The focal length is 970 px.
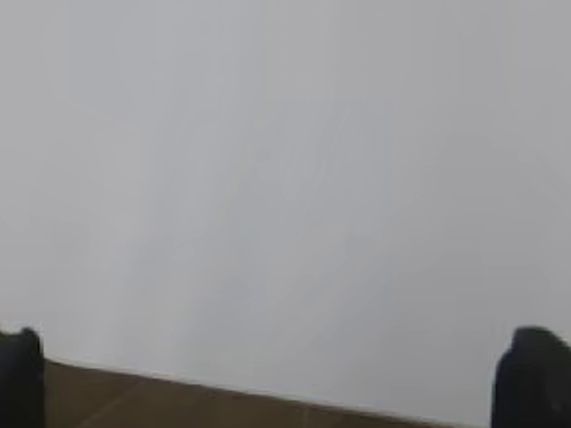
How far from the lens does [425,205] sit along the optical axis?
33.3 cm

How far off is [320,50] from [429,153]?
0.178 ft

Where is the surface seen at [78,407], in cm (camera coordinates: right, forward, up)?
(-15.5, 73.7, -14.4)

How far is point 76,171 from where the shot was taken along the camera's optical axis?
1.112ft

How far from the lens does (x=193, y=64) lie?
0.348 metres

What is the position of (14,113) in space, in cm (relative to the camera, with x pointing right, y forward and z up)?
(-9.7, 34.5, 3.6)

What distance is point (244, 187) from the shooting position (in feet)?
1.103

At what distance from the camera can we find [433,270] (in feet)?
1.075

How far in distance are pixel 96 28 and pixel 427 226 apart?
0.139 meters

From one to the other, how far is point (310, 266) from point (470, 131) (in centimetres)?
7.4

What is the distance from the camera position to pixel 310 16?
352mm

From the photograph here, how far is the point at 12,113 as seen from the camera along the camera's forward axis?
34.5 cm

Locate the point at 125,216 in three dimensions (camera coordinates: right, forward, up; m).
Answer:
(-0.055, 0.334, -0.001)

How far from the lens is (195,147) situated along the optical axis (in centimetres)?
34.0

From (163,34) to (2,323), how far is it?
0.116 m

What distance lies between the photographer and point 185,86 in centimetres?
34.6

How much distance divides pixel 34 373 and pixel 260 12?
0.258 m

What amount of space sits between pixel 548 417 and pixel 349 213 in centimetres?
23.4
